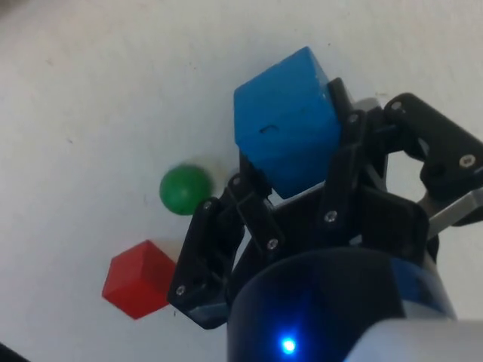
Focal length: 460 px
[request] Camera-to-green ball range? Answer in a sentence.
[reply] The camera is separated from the green ball by 375 mm.
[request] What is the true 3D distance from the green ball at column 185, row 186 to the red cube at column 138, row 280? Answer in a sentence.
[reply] A straight line from the green ball at column 185, row 186 to the red cube at column 138, row 280 would be 112 mm long.
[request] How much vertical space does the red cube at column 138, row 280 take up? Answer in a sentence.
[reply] In this pose, the height of the red cube at column 138, row 280 is 51 mm.
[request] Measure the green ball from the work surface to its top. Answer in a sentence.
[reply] As it sits, the green ball is 41 mm tall.
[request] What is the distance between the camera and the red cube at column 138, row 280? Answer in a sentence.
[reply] Relative to the camera, the red cube at column 138, row 280 sits at a depth of 426 mm.
